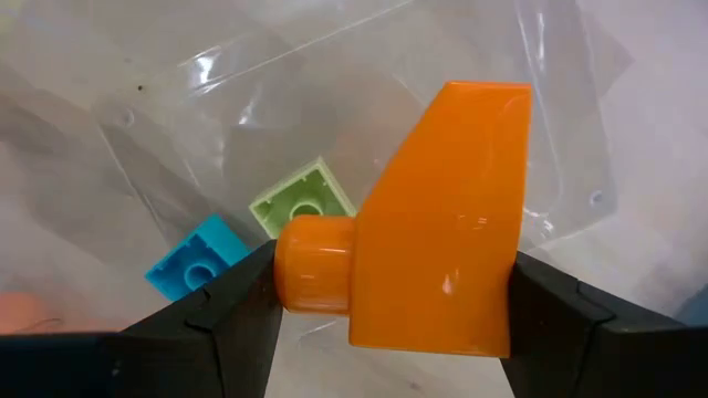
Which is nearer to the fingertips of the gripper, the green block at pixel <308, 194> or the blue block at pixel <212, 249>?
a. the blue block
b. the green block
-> b. the green block
